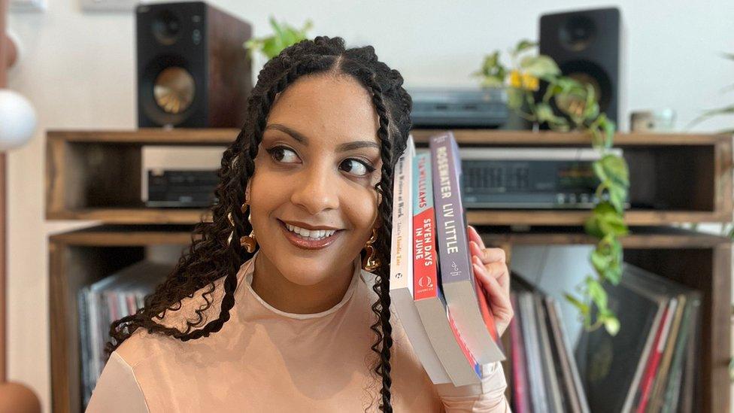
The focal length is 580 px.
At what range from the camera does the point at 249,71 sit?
1.50m

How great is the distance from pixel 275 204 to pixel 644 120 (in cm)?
102

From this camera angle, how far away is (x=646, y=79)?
1.56 metres

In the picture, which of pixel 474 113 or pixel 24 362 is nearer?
pixel 474 113

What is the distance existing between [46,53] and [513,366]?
1475 millimetres

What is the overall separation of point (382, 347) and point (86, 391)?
893 millimetres

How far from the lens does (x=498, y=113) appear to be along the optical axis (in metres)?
1.26

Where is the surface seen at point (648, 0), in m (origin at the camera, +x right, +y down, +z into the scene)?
(0.75, -0.55, 1.55)

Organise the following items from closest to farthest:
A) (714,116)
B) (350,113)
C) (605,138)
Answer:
(350,113), (605,138), (714,116)

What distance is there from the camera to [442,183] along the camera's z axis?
0.65 metres

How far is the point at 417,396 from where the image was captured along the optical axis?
27.7 inches

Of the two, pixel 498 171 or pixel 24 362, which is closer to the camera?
pixel 498 171

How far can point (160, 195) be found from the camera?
129 centimetres

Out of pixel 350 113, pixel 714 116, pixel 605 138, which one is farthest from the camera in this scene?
pixel 714 116

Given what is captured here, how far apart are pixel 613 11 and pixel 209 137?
0.93 m

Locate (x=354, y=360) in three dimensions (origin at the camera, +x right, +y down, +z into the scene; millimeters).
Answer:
(-15, 188, 708)

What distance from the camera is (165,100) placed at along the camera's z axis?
1.35m

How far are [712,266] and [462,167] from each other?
0.56 meters

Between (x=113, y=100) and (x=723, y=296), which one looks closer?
(x=723, y=296)

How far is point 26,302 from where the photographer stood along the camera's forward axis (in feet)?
5.39

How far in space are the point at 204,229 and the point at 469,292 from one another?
1.29 feet

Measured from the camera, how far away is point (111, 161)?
4.87ft

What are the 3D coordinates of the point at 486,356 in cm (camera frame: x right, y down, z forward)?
(12, 15, 58)
